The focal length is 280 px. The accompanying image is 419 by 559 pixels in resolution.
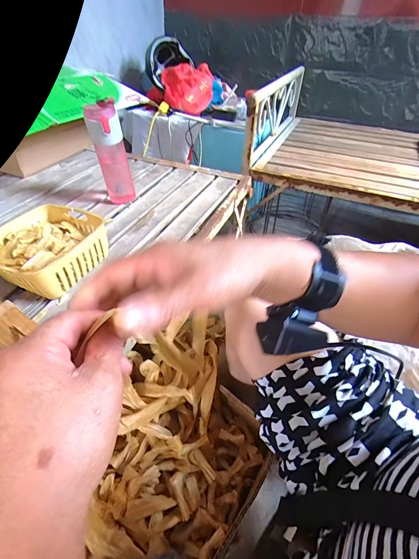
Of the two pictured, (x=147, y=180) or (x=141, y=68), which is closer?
(x=147, y=180)

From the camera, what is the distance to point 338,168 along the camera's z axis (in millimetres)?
1035

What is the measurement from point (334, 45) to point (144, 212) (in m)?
1.187

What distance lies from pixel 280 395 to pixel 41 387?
32.3 centimetres

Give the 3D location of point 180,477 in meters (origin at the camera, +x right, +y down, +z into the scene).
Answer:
(-0.043, 0.291, 0.419)

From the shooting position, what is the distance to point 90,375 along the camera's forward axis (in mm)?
148

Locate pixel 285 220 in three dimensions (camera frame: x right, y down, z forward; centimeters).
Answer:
(37.6, -29.4, 141.2)

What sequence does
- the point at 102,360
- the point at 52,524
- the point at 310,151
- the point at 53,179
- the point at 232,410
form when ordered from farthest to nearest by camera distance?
1. the point at 310,151
2. the point at 53,179
3. the point at 232,410
4. the point at 102,360
5. the point at 52,524

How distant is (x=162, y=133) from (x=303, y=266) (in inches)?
50.76

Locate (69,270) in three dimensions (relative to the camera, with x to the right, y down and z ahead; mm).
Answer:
(-246, -15, 499)

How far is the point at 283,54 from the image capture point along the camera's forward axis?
4.126ft

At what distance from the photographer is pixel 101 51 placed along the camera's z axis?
1.183 meters

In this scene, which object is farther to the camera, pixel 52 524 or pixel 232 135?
pixel 232 135

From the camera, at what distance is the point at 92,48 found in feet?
3.735

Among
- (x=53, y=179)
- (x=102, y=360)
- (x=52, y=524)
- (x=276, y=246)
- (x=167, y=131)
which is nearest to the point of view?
(x=52, y=524)

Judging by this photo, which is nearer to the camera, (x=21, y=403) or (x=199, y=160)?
(x=21, y=403)

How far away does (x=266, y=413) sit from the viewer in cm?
39.8

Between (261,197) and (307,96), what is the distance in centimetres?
59.3

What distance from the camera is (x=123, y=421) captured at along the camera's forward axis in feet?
1.372

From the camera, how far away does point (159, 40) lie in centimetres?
122.3

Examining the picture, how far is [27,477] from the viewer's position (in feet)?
0.388

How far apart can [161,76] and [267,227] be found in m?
0.845

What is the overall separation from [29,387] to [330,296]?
215 mm
